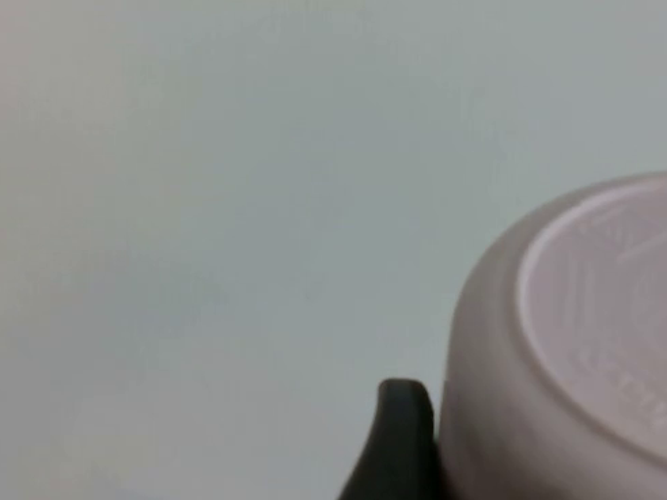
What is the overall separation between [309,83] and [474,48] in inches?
5.05

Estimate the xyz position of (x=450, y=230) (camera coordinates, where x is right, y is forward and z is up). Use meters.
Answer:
(0.097, 0.684, 0.016)

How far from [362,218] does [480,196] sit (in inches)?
3.88

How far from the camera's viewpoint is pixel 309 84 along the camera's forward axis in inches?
24.62

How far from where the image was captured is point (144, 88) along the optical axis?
61.5 cm

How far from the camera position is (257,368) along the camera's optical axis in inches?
28.04

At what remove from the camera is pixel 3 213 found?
634mm

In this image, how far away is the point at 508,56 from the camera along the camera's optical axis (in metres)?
0.63

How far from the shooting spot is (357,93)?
630mm

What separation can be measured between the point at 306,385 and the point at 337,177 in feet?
0.63

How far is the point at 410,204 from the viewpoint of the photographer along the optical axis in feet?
2.20

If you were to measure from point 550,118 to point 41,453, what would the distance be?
50.1cm

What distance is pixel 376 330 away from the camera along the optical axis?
0.71 metres

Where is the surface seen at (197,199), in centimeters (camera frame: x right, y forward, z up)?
(-10.6, 65.0, 4.0)

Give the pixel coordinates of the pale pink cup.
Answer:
[654,296]
